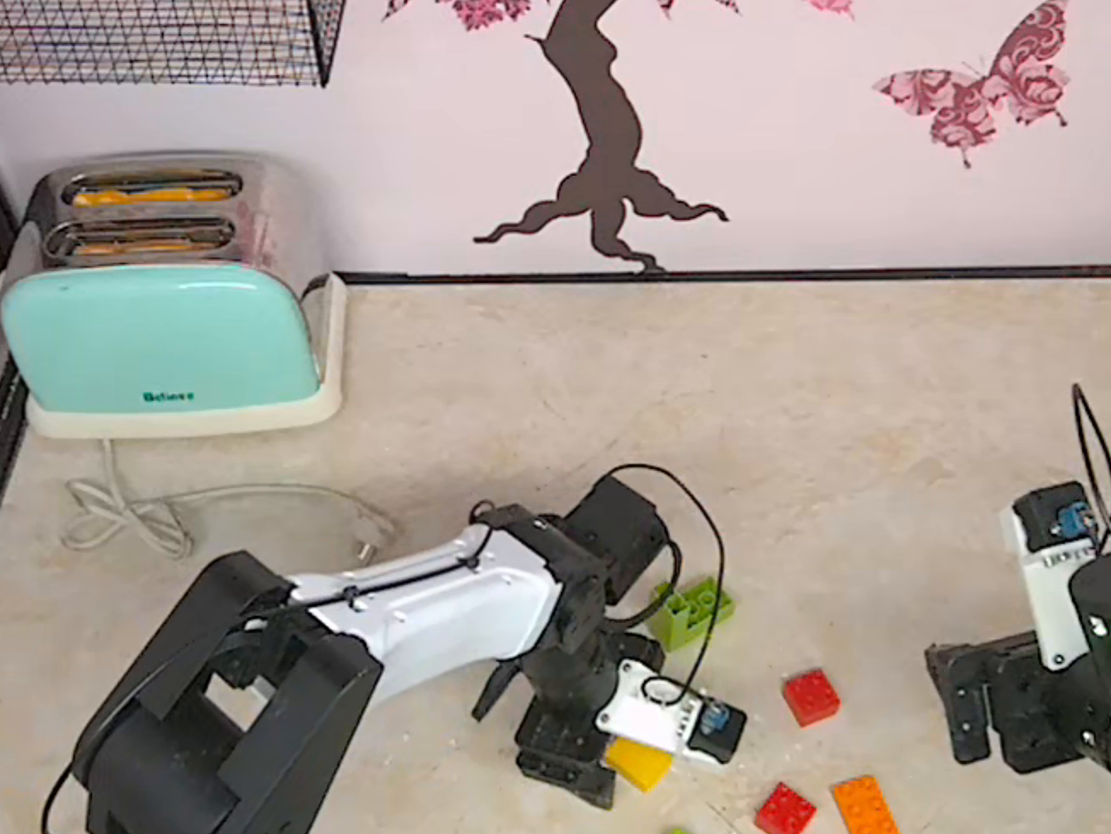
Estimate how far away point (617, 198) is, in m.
1.217
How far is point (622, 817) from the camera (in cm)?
89.8
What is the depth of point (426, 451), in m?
1.114
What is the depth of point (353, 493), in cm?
107.2
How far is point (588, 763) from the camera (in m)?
0.811
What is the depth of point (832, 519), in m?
1.057
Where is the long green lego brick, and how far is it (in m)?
(685, 621), 0.956 m
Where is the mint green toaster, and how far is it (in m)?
(135, 278), 1.006 m
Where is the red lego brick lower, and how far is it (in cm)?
(786, 816), 87.2 cm
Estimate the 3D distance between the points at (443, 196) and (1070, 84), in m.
0.593
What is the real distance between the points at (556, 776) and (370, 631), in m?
0.331
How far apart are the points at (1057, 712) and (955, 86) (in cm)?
66.7
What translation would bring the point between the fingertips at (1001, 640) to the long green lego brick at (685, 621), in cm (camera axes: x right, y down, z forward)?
-17.2, 2.5, 19.8
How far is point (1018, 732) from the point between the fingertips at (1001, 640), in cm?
10.7
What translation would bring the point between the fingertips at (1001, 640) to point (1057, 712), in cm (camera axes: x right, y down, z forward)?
-1.2, 1.5, -11.3
